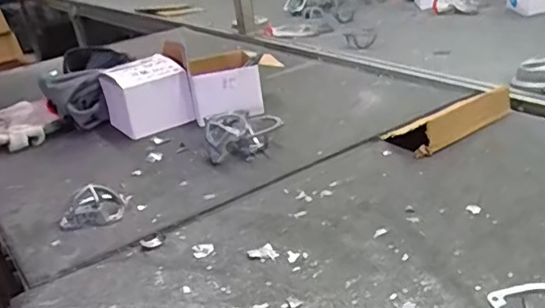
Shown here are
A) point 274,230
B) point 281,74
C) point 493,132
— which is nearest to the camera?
point 274,230

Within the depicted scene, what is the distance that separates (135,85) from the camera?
1.09 meters

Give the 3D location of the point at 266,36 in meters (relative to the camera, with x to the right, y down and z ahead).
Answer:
(-0.019, -0.370, 1.723)

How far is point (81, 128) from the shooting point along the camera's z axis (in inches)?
45.53

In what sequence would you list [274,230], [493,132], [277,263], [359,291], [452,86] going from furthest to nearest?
[452,86]
[493,132]
[274,230]
[277,263]
[359,291]

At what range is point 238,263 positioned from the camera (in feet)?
2.14

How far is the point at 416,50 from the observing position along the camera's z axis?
4.484 ft

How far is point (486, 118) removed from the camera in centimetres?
90.2

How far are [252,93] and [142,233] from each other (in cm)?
44.0

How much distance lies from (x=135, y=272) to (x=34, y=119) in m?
0.67

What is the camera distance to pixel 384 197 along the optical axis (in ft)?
2.46

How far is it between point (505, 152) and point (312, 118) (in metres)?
0.36

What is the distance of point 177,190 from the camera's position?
0.84m

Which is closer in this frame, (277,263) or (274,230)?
(277,263)

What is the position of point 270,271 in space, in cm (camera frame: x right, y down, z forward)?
(-0.2, 13.4, 62.6)

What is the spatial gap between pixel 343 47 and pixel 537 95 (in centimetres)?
57.6

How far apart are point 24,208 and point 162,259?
30.4 cm

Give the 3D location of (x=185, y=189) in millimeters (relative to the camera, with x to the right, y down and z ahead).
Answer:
(-134, 54, 843)

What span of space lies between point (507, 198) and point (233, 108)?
1.868ft

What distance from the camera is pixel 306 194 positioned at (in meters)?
0.79

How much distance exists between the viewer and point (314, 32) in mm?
1654

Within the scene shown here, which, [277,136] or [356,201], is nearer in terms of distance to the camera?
[356,201]

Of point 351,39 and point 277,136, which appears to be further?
point 351,39
